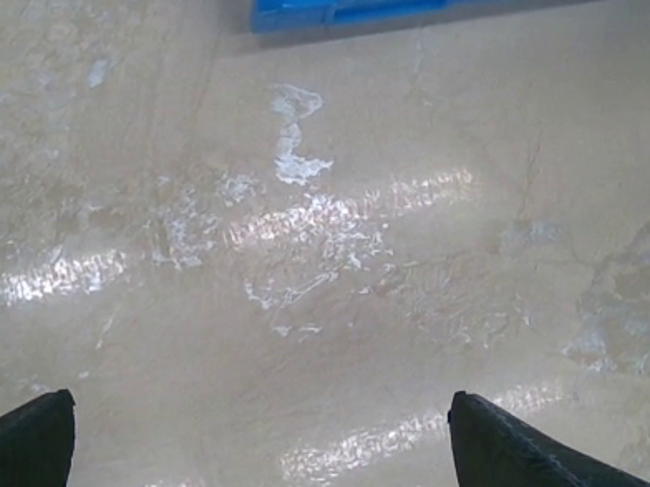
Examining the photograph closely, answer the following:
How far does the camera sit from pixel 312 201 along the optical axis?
1.256 ft

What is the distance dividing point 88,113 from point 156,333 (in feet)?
0.424

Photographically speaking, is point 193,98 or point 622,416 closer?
point 193,98

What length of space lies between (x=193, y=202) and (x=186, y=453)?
0.144m

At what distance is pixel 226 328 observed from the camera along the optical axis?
36.9 centimetres

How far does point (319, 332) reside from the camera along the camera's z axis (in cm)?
37.9

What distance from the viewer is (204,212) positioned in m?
0.371

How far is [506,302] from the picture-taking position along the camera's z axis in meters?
0.403

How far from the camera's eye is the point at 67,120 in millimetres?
359

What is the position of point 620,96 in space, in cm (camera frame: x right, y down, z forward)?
(18.7, -9.2, 42.5)

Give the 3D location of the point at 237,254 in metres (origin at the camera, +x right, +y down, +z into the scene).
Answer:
(-0.051, 0.007, 0.373)

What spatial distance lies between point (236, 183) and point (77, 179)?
0.291ft

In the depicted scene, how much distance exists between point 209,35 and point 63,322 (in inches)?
7.20

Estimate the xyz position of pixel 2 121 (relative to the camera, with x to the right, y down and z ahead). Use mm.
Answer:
(-178, -67, 352)

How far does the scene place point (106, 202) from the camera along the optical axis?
0.361 m

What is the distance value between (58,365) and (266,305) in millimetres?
121

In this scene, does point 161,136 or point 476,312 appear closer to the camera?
point 161,136

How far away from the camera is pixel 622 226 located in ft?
1.380

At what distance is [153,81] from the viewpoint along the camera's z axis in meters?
0.369

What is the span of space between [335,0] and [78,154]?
162mm
